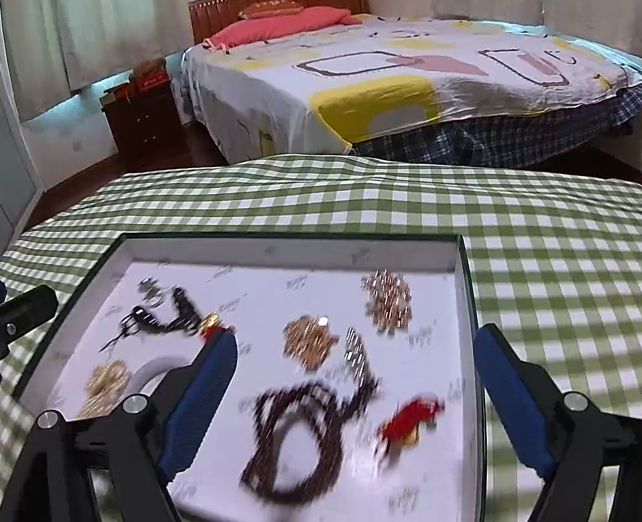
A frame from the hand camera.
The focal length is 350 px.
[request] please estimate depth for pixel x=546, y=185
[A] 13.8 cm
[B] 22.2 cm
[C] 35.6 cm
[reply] [C] 35.6 cm
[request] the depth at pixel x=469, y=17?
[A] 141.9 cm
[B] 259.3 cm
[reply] [A] 141.9 cm
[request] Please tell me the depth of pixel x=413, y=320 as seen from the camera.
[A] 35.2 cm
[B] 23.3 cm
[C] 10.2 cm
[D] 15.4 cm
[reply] [B] 23.3 cm
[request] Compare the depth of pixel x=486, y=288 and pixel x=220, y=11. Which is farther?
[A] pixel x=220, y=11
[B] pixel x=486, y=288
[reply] [A] pixel x=220, y=11
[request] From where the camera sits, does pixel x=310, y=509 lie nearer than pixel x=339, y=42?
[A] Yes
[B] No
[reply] [A] Yes
